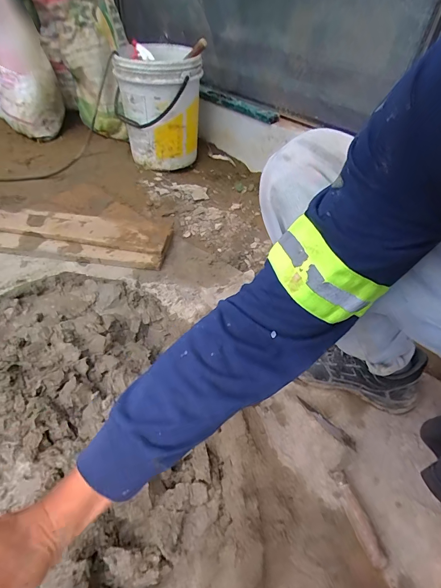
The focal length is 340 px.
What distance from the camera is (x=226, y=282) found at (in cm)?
87.2

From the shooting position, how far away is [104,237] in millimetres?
903

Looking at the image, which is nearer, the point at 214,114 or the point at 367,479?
the point at 367,479

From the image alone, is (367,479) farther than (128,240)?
No

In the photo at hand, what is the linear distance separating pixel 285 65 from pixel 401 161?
1.197 meters

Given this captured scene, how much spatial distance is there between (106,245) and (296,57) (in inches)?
33.17

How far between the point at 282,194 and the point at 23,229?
79.1 cm

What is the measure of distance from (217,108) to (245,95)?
0.121 m

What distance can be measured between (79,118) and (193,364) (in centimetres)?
150.8

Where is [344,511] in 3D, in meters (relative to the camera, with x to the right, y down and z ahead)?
(0.193, 0.340, 0.531)

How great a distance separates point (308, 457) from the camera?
23.32 inches

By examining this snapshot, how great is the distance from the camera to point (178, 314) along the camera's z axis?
73.6 centimetres

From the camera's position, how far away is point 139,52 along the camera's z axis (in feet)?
3.640

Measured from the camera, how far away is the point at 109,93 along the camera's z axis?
1.204 meters

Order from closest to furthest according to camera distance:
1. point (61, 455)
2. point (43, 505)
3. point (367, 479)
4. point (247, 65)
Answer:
point (43, 505), point (61, 455), point (367, 479), point (247, 65)

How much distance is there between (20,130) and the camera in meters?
1.304

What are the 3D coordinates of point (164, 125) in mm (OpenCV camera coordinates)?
(-185, -555, 1123)

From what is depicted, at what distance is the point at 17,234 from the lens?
887 millimetres

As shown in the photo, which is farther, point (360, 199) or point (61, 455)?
point (61, 455)

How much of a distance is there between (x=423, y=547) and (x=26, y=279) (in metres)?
0.925

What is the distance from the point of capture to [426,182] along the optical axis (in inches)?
8.67

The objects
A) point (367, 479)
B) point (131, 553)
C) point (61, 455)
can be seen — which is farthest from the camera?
point (367, 479)

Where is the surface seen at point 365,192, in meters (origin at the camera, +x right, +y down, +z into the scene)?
(0.103, -0.072, 0.241)
